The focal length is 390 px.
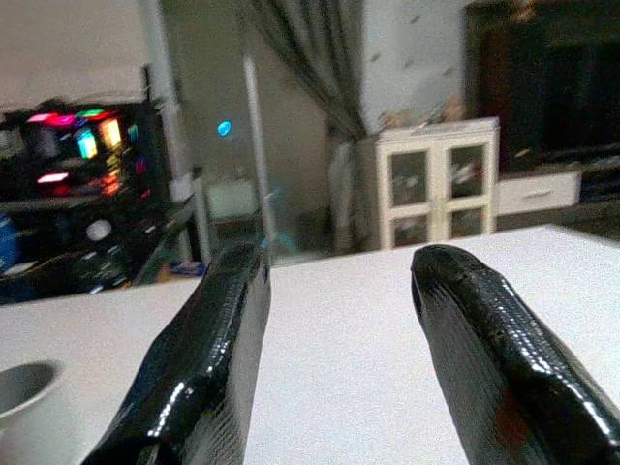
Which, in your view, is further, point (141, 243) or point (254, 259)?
point (141, 243)

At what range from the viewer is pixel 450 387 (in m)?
0.081

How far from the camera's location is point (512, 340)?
0.203 ft

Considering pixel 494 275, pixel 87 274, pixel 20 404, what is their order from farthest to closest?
pixel 87 274 > pixel 20 404 > pixel 494 275

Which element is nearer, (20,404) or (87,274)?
(20,404)

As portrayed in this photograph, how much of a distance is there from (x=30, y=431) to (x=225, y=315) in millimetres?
331

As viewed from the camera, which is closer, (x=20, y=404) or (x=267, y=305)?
(x=267, y=305)

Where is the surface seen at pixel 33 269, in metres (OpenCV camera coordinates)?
(-0.631, 0.095, 0.891)

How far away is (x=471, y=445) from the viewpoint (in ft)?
0.241

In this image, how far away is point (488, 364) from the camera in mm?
63

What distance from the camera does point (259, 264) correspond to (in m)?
0.086

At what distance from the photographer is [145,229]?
108.0cm

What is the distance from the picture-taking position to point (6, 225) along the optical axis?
916mm

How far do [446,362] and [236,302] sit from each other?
0.046m

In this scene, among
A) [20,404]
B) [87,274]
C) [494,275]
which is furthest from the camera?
[87,274]

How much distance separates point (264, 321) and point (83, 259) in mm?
896

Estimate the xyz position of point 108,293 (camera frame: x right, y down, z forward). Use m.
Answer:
(-0.378, 0.122, 0.735)

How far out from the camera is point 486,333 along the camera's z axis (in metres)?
0.065

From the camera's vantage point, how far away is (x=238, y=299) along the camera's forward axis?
7.1 cm

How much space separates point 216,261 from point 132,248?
35.35 inches

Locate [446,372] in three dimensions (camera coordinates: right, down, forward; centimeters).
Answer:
(2.9, 3.1, 8.3)

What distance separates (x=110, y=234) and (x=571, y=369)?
41.91 inches

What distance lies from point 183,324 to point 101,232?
102.8 centimetres
